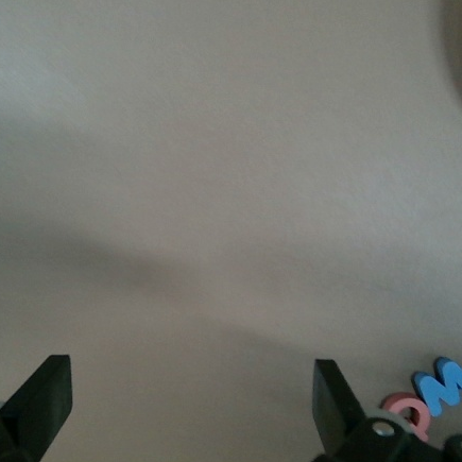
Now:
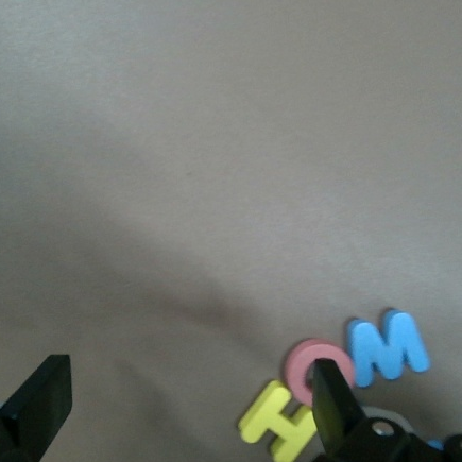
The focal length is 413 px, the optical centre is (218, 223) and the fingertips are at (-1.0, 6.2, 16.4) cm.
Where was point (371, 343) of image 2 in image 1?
[434, 386]
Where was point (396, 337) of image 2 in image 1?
[449, 377]
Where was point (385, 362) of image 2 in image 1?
[447, 397]
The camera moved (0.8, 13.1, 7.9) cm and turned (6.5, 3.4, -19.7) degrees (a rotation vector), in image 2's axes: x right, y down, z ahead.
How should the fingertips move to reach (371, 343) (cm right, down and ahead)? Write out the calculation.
In image 1: (434, 386)
Lens distortion: small
Without the rotation = (434, 386) rotated by (-6.5, -3.4, 19.7) degrees = (339, 500)
Parallax in y = 500 - 343 = 157 px
Pixels from centre = 500 - 223 = 277 px
Depth = (focal length · move down - pixels from centre · move ahead) / parallax = (413 · 13.1 - 277 · 7.9) / 157 = (5410.3 - 2188.3) / 157 = 3222 / 157 = 20.5 cm
Right of the camera = (x - centre x) · depth / focal length = (371 - 218) · 20.5 / 413 = 7.6 cm
Down from the camera = (y - centre y) · depth / focal length = (343 - 223) · 20.5 / 413 = 6.0 cm
From the fingertips = (right, down, depth) - fingertips = (7.6, 6.0, 20.5) - (-1.0, 6.2, 16.4) = (8.6, -0.2, 4.1) cm
Is that point where the fingertips would close? no
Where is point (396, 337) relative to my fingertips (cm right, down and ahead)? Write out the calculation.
In image 1: (449, 377)
Lens distortion: small
Without the rotation = (449, 377) rotated by (-6.5, -3.4, 19.7) degrees = (356, 496)
Parallax in y = 496 - 337 = 159 px
Pixels from centre = 496 - 223 = 273 px
Depth = (focal length · move down - pixels from centre · move ahead) / parallax = (413 · 13.1 - 273 · 7.9) / 159 = (5410.3 - 2156.7) / 159 = 3253.6 / 159 = 20.5 cm
Right of the camera = (x - centre x) · depth / focal length = (396 - 218) · 20.5 / 413 = 8.8 cm
Down from the camera = (y - centre y) · depth / focal length = (337 - 223) · 20.5 / 413 = 5.7 cm
From the fingertips = (right, down, depth) - fingertips = (8.8, 5.7, 20.5) - (-1.0, 6.2, 16.4) = (9.8, -0.5, 4.1) cm
Is that point where the fingertips would close? no
